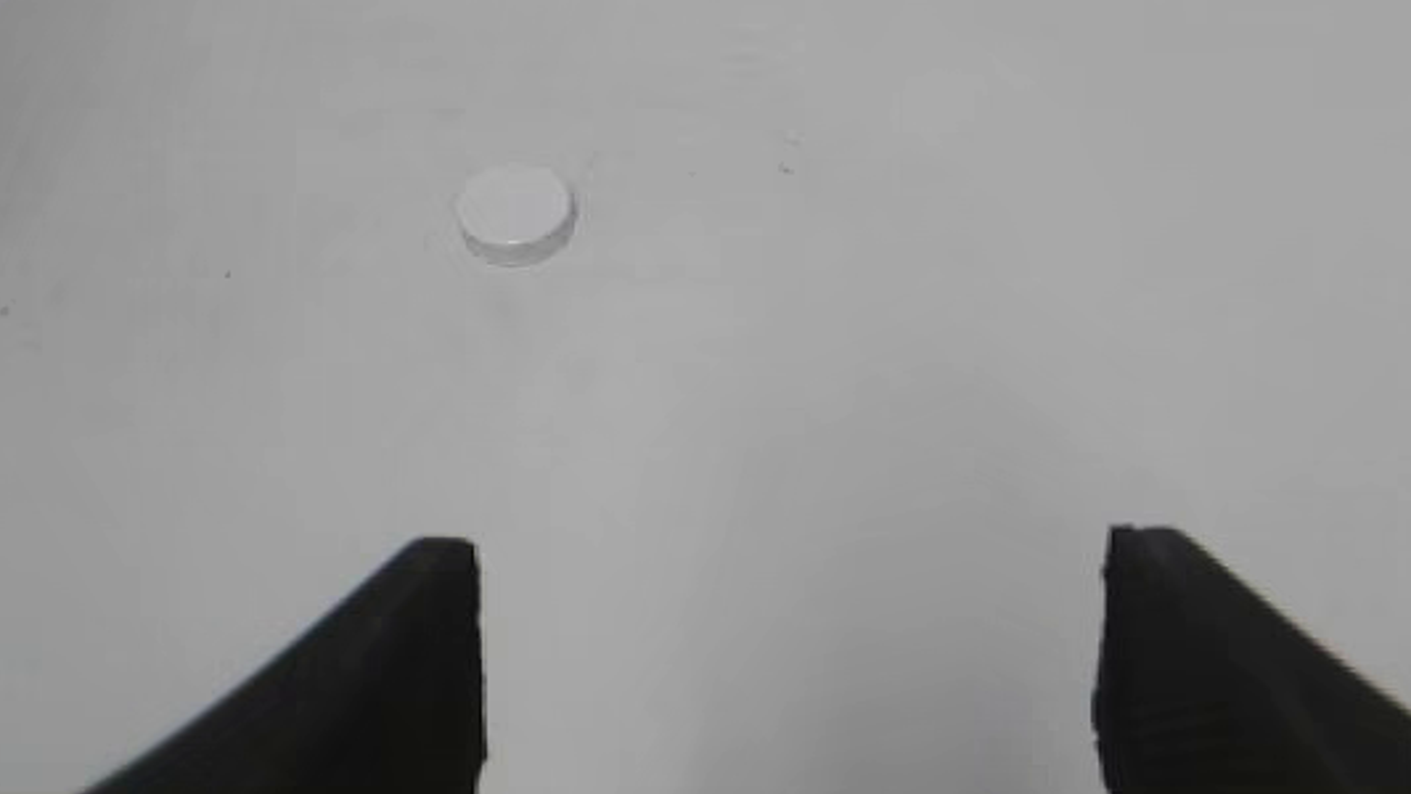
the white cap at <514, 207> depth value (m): 0.444
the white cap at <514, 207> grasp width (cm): 3.9
